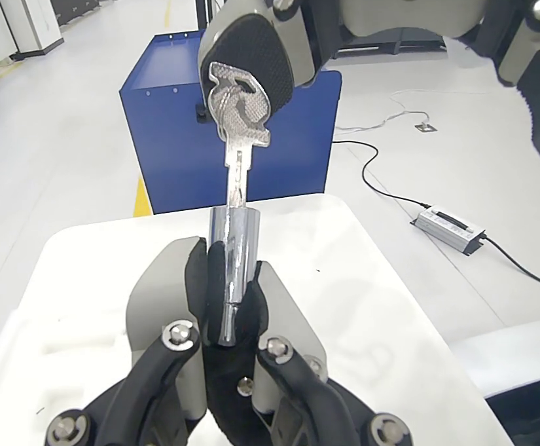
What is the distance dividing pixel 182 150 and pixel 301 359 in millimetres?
615

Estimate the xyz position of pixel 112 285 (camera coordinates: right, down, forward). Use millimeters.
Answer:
(-253, 99, 474)

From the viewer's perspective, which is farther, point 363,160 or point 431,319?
point 363,160

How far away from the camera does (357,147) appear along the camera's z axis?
234.5 centimetres

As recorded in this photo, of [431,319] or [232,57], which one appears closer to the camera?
[232,57]

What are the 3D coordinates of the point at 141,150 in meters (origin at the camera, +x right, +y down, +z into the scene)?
(-0.257, -0.146, 0.627)

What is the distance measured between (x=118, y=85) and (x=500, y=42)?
410.9 cm

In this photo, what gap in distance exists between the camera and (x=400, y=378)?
37.0cm

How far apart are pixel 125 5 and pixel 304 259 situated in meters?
7.780

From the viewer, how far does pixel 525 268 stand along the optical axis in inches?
55.84

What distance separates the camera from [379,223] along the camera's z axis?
1666mm

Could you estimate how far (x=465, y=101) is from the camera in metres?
3.078

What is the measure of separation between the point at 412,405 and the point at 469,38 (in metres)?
0.353

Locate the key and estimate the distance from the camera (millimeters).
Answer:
[242,112], 138 millimeters

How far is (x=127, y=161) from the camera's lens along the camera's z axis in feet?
6.995

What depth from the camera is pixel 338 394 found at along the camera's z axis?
0.076 meters

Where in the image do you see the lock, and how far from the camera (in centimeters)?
(235, 264), 10.8 centimeters

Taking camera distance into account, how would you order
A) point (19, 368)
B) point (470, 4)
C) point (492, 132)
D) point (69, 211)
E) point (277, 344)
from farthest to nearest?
point (492, 132) → point (69, 211) → point (19, 368) → point (470, 4) → point (277, 344)

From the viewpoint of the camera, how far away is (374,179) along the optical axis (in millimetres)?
2008
